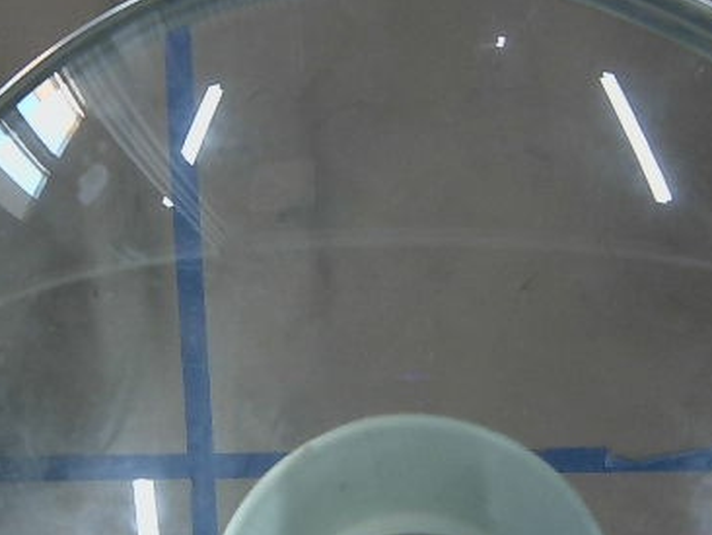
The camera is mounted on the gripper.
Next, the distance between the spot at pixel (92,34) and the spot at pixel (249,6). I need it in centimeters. Roughly 4 centimeters in a straight line.
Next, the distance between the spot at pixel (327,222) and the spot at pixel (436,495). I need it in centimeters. Roughly 17 centimeters in a straight line.
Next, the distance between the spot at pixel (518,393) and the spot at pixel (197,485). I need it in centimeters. Roughly 12 centimeters in a straight line.
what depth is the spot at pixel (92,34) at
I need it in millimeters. Its depth is about 199 millimeters.
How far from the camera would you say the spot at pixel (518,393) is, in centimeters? The depth is 33 centimeters.
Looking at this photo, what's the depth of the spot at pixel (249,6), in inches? 8 inches.
